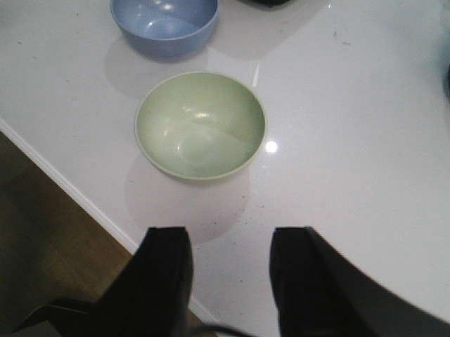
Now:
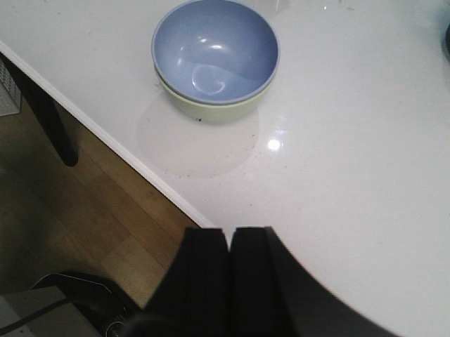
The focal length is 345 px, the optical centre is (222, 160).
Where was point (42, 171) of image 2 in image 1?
[33, 193]
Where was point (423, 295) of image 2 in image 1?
out of view
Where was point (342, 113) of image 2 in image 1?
[338, 167]
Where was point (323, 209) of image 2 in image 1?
hidden
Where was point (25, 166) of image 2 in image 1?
[16, 187]
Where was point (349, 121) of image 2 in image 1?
[345, 177]
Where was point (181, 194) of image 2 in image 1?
hidden
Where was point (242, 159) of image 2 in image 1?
[231, 225]
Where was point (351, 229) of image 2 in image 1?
hidden
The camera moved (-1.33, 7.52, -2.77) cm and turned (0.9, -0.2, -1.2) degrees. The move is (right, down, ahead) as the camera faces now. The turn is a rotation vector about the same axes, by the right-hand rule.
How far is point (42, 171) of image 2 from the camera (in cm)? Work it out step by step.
In image 1: (33, 193)
Lens distortion: small
With the camera's turn undone = (33, 193) rotated by (-0.9, 0.2, 1.2) degrees = (34, 194)
Shift in y = 194 - 171 = 23 px
Pixels from centre = 194 - 160 = 34 px
Depth = (focal length × move down - pixels from centre × move ahead) / shift = (345 × 7.52 - 34 × (-2.77)) / 23 = (2594.4 - (-94.18)) / 23 = 2688.58 / 23 = 116.9 cm
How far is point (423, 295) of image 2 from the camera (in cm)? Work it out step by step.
In image 1: out of view, so can't triangulate
Estimated depth ≈ 32.1 cm
